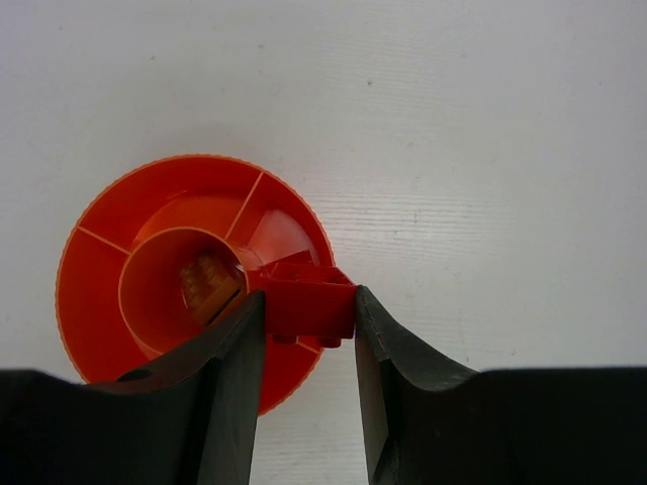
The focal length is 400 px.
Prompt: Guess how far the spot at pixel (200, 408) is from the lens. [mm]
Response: 68 mm, roughly.

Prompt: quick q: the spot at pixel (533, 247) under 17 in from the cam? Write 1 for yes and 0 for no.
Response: 1

